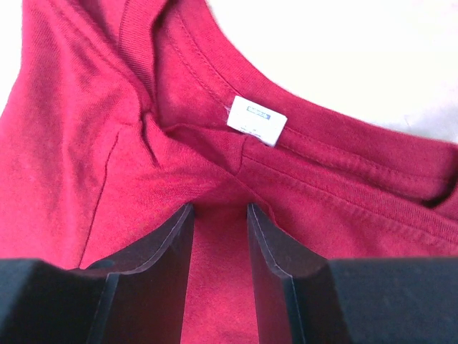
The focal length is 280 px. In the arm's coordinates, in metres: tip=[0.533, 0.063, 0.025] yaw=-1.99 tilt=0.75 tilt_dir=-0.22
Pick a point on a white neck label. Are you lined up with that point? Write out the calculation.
White neck label: at (252, 118)
Spot straight below the gripper: (220, 208)
Gap right in the image ≈ 0.017 m
Gap up in the image ≈ 0.047 m
Image right, in the arm's axes = (cos(yaw), sin(yaw)) = (cos(-1.99), sin(-1.99)) = (-0.407, -0.913)
Image up, in the arm's axes = (-sin(yaw), cos(yaw)) = (0.913, -0.407)
Move = gap right * image right + gap up * image up = 0.017 * (-0.407, -0.913) + 0.047 * (0.913, -0.407) = (0.036, -0.035) m
Goal = tip + move = (0.533, 0.063) + (0.036, -0.035) = (0.569, 0.028) m
Length of the move = sqrt(0.036^2 + (-0.035)^2) = 0.050 m
Lined up (within 0.02 m)? 0.050 >= 0.02, so no
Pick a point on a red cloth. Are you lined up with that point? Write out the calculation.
Red cloth: at (117, 136)
Spot straight below the gripper: (220, 208)
Gap right in the image ≈ -0.058 m
Gap up in the image ≈ 0.040 m
Image right, in the arm's axes = (cos(yaw), sin(yaw)) = (cos(-1.99), sin(-1.99)) = (-0.407, -0.913)
Image up, in the arm's axes = (-sin(yaw), cos(yaw)) = (0.913, -0.407)
Move = gap right * image right + gap up * image up = -0.058 * (-0.407, -0.913) + 0.040 * (0.913, -0.407) = (0.060, 0.037) m
Goal = tip + move = (0.533, 0.063) + (0.060, 0.037) = (0.593, 0.100) m
Length of the move = sqrt(0.060^2 + 0.037^2) = 0.070 m
Lined up (within 0.02 m)? 0.070 >= 0.02, so no
